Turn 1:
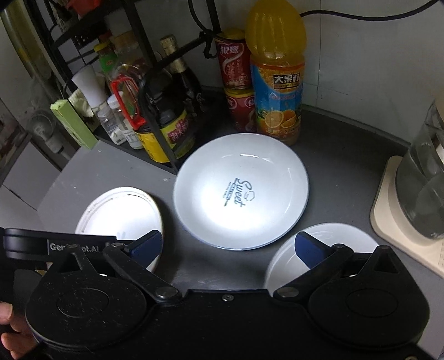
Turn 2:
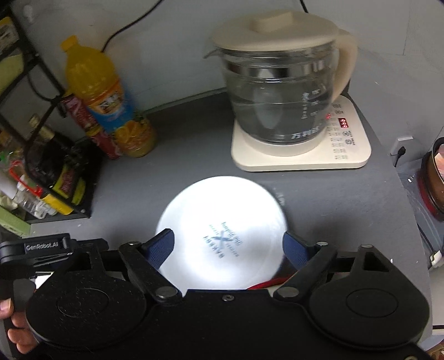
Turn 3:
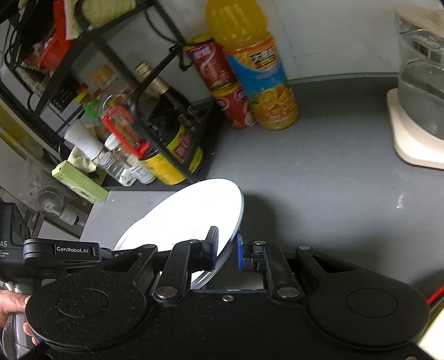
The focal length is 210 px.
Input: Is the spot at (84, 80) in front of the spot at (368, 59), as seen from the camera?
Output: no
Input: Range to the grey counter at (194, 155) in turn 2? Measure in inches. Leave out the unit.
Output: 14.2
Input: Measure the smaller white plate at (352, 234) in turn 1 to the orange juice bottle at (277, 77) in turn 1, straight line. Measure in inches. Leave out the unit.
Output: 9.0
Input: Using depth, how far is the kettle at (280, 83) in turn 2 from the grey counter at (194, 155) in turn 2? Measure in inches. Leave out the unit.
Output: 8.4
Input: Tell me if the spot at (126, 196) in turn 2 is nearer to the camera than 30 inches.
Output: yes
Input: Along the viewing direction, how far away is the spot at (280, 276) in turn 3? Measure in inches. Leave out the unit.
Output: 2.6
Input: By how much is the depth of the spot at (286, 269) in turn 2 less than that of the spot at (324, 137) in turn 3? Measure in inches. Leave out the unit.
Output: 2.7
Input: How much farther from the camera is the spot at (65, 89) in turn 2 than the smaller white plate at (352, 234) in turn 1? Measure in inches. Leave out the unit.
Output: 2.7
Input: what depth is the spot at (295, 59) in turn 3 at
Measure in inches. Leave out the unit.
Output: 12.1
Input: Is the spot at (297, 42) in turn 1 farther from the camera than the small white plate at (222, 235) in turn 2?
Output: no
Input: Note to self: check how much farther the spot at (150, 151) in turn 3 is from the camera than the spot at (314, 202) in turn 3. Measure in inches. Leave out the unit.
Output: 1.6
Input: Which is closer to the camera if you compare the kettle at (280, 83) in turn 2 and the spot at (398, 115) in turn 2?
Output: kettle at (280, 83) in turn 2
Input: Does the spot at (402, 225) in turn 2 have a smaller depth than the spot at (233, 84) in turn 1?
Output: yes
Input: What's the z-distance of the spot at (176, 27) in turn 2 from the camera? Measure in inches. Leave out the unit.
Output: 10.3
